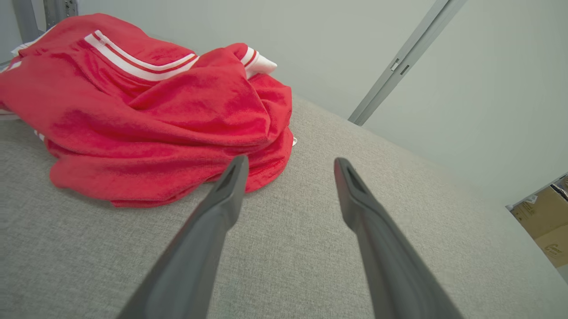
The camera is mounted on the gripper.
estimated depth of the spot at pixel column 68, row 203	5.9 inches
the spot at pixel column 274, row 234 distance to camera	7.9 inches
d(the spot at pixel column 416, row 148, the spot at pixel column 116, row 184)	38.3 inches
